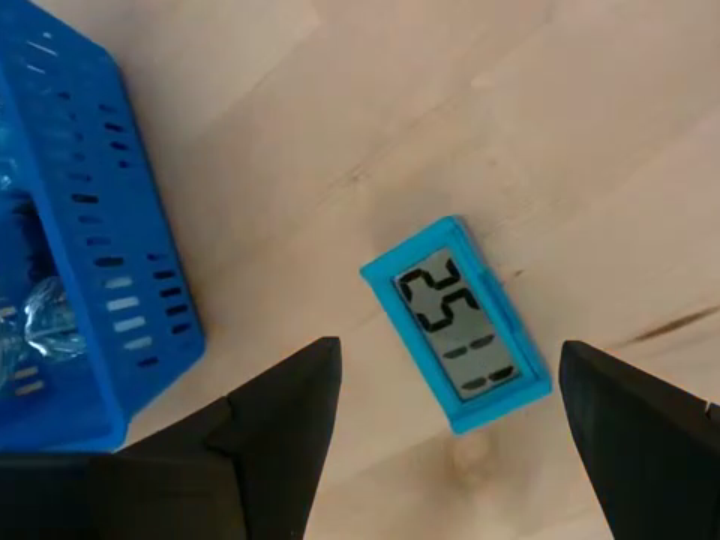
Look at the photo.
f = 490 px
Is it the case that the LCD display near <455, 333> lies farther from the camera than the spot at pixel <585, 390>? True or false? true
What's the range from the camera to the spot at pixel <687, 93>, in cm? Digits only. 13.0
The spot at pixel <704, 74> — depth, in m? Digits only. 0.128
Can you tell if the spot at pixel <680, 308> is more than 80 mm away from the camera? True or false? true
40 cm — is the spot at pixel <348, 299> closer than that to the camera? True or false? true
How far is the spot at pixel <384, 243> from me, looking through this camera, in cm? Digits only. 16.9
